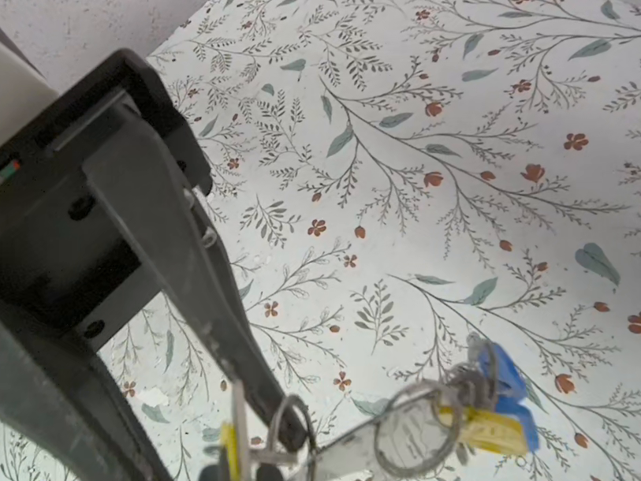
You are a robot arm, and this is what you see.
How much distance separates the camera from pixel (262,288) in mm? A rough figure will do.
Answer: 459 millimeters
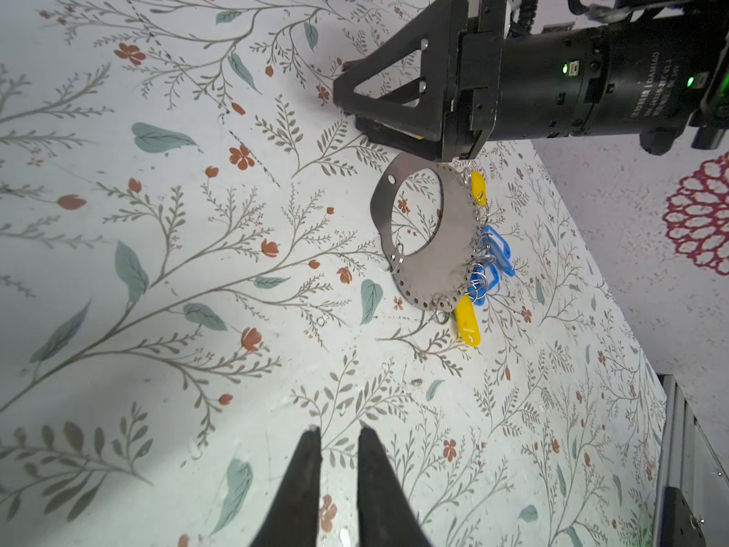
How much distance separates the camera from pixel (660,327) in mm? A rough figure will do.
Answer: 551 millimeters
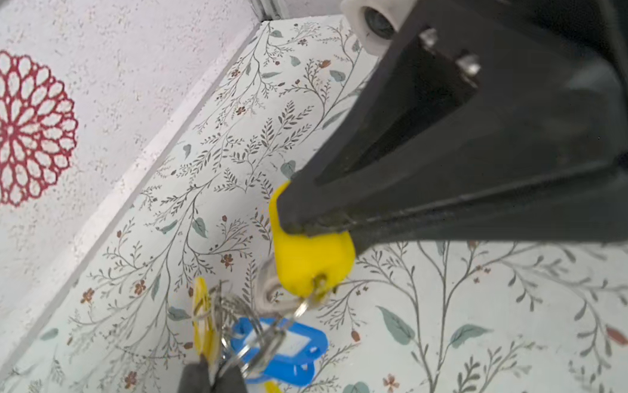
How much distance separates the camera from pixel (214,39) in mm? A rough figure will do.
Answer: 645 millimeters
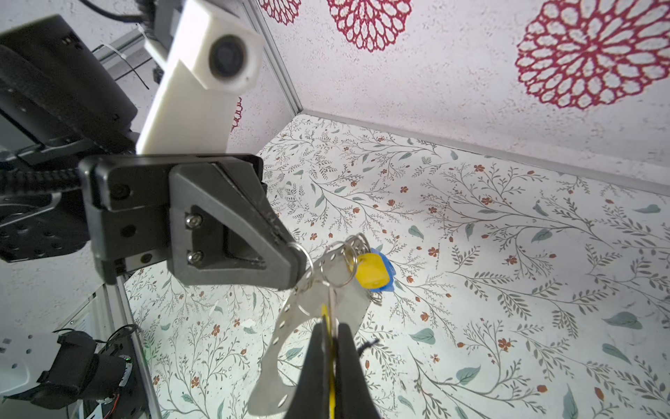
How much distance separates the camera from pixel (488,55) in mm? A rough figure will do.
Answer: 400 millimeters
